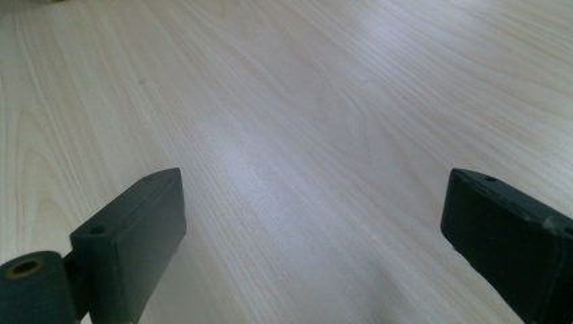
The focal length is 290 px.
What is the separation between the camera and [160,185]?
8.2cm

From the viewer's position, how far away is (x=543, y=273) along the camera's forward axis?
0.207ft

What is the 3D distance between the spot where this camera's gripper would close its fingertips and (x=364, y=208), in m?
0.054

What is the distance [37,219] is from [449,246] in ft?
0.703

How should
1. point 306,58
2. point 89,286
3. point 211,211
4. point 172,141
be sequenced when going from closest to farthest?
point 89,286, point 211,211, point 172,141, point 306,58

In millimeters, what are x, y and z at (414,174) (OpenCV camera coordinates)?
(71, 7, 162)

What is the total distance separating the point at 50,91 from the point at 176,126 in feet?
0.353

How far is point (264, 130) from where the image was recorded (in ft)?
0.601

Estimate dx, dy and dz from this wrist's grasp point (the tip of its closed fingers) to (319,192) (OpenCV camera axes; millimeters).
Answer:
(10, 8, 46)

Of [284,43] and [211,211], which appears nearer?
[211,211]

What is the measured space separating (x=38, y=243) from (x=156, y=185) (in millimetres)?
119

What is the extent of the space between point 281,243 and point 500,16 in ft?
0.825

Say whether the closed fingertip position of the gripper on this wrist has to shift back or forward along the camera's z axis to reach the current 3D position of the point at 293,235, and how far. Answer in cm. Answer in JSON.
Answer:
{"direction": "forward", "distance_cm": 3.4}

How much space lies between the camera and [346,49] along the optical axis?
0.726 feet

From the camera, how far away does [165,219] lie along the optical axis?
0.083 meters

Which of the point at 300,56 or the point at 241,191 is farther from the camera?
the point at 300,56

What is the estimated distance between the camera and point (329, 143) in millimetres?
176

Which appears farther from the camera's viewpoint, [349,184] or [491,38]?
[491,38]

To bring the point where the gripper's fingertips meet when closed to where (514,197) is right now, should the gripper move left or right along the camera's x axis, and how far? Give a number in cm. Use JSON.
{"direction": "right", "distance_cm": 5.1}

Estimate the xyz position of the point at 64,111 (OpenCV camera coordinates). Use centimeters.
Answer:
(-15.2, -3.5, 20.0)

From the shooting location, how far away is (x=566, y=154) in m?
0.164

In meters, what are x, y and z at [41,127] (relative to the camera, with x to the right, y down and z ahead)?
(-0.162, -0.023, 0.193)

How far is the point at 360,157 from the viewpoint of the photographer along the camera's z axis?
170 millimetres

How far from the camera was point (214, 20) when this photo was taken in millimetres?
249

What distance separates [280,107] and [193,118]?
0.057 metres

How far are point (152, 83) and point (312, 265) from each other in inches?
6.64

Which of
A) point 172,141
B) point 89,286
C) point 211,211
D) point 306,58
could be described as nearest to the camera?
point 89,286
